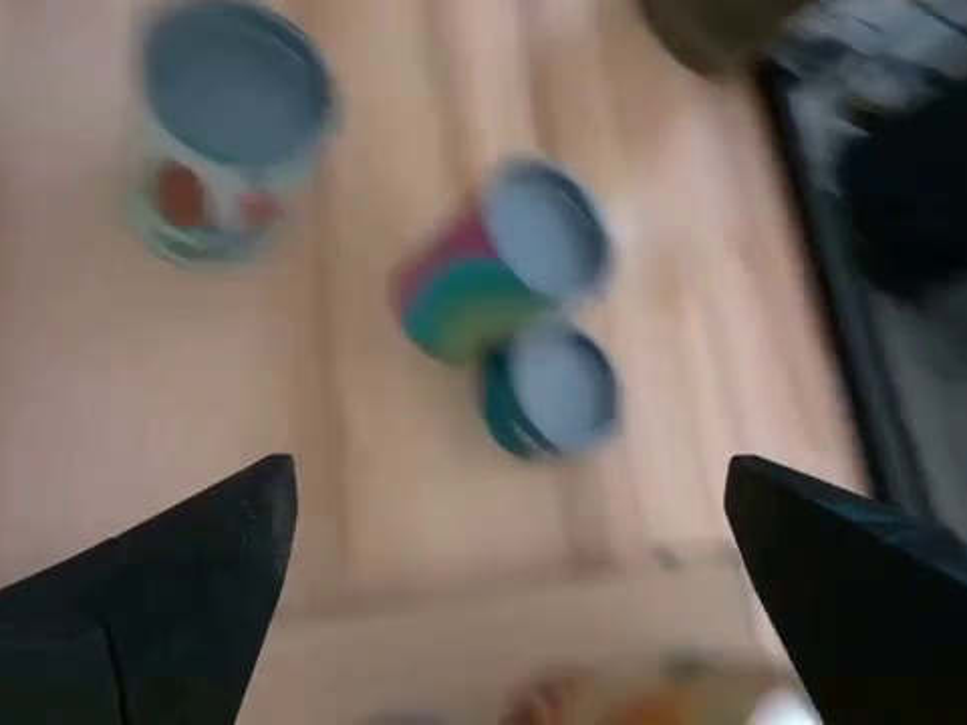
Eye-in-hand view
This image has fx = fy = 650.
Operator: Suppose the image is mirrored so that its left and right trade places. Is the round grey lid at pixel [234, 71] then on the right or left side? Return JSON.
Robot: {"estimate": "right"}
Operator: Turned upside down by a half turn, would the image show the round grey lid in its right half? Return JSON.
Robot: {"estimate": "yes"}
